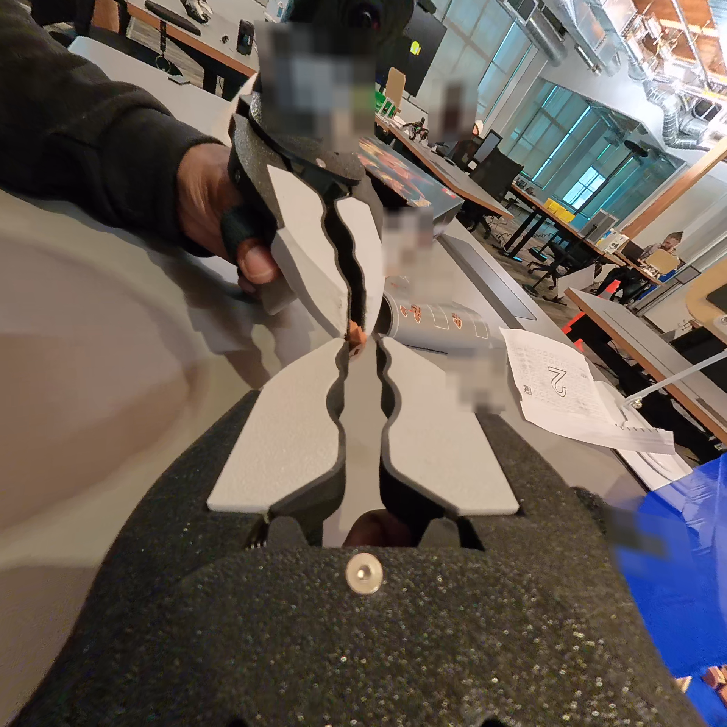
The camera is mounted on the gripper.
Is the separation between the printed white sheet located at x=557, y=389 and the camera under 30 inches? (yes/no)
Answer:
Yes
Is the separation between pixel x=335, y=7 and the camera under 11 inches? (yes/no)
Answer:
Yes
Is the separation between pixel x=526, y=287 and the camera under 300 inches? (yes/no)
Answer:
Yes
